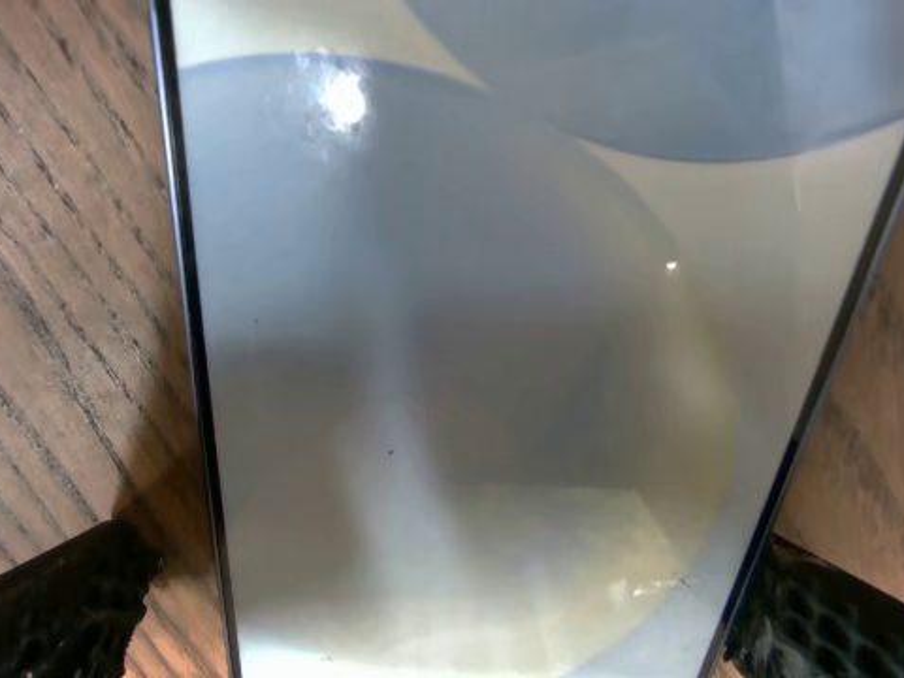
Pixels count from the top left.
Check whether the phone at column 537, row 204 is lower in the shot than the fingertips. No.
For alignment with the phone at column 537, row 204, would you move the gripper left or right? Should be right.
